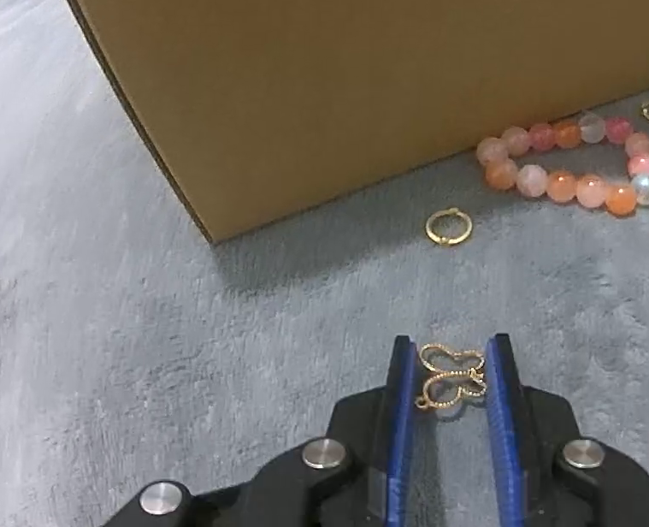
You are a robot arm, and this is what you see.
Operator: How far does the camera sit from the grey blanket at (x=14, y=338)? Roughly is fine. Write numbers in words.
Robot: Six inches.
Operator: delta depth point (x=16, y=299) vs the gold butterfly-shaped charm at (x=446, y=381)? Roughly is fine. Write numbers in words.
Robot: Two inches.
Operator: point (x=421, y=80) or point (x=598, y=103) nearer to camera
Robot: Point (x=421, y=80).
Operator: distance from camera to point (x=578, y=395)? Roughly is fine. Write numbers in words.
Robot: Four inches.
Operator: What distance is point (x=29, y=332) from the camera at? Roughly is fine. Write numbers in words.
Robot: Six inches.
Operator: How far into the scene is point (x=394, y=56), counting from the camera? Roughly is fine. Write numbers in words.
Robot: Five inches.
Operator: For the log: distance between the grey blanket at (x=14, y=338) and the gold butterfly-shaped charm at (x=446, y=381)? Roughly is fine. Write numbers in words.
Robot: Six inches.
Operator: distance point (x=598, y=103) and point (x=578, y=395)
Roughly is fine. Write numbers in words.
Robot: Four inches.
